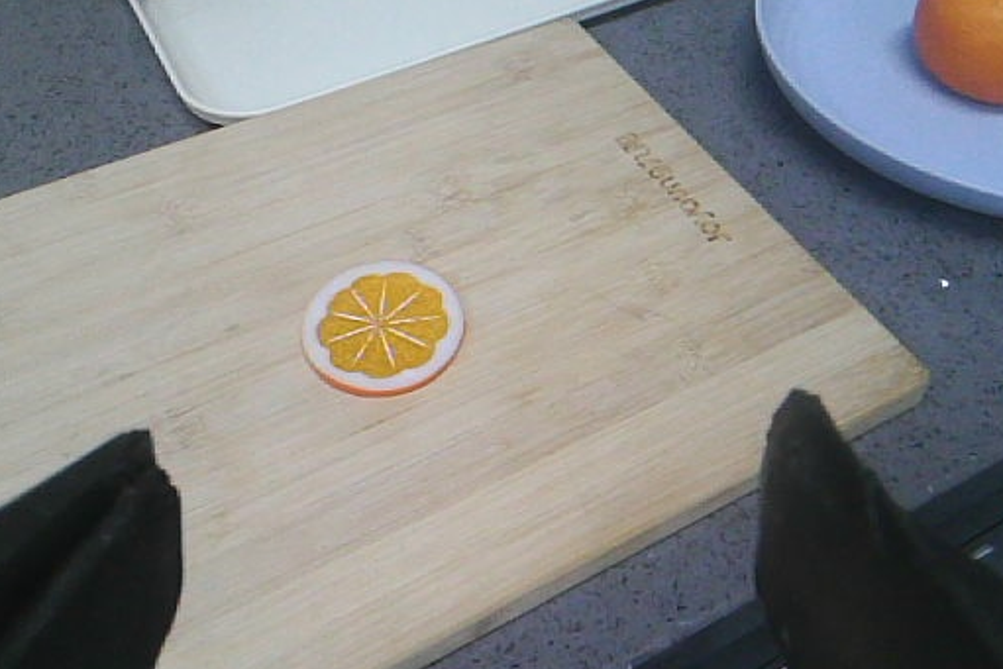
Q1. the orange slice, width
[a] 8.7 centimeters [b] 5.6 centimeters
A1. b

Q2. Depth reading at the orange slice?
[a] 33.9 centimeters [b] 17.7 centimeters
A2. a

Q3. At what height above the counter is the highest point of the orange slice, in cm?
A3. 1.7 centimeters

